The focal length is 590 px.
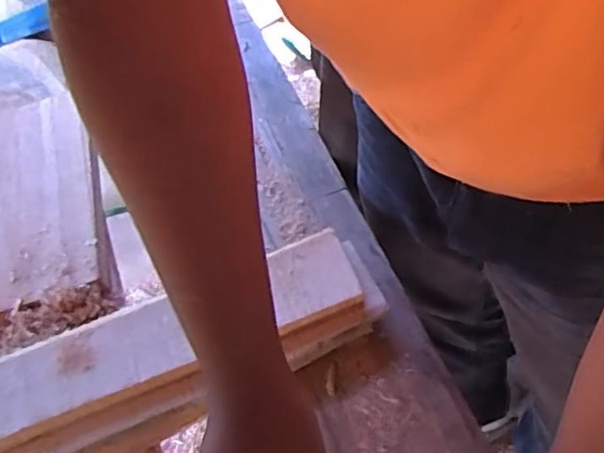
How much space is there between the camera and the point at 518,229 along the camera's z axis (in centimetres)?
45.2

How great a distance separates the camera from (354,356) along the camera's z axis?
53.6cm

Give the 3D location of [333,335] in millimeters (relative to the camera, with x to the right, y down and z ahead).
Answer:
(31, 94, 505)

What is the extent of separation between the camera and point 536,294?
0.495 meters

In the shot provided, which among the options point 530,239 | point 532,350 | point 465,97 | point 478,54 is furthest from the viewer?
point 532,350

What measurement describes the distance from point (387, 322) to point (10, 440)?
311 millimetres

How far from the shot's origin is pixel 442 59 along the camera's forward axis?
26.0 cm

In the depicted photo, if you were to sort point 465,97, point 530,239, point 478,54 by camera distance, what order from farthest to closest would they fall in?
point 530,239, point 465,97, point 478,54

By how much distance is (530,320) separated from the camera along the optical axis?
1.795 ft

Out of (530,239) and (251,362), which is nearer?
(251,362)

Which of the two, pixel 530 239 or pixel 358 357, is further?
pixel 358 357

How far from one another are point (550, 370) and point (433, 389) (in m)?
0.172

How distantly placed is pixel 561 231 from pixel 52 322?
0.455 m

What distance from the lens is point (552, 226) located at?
0.427 meters

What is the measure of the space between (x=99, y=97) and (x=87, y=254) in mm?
349

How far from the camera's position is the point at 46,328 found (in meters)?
0.579

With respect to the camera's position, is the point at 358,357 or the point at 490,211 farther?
the point at 358,357

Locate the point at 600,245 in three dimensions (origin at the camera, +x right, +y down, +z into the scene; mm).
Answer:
(221, 14, 403)

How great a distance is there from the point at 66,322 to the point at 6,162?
0.262m

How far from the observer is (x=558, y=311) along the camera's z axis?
0.491 metres

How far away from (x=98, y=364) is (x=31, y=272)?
0.165 meters

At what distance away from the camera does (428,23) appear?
239mm

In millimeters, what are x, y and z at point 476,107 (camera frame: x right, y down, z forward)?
(89, -59, 286)
